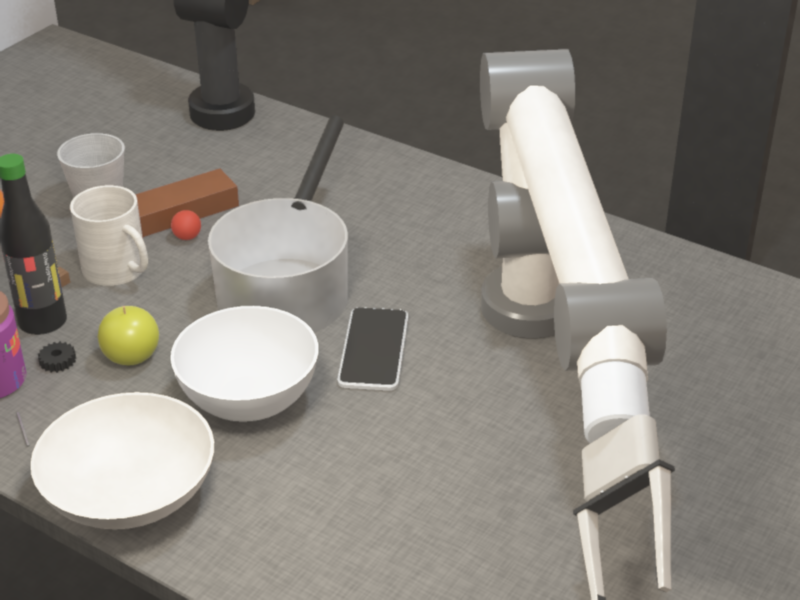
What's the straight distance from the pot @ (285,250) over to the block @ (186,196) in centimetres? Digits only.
18
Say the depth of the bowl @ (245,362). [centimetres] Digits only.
163
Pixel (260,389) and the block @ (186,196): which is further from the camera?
block @ (186,196)
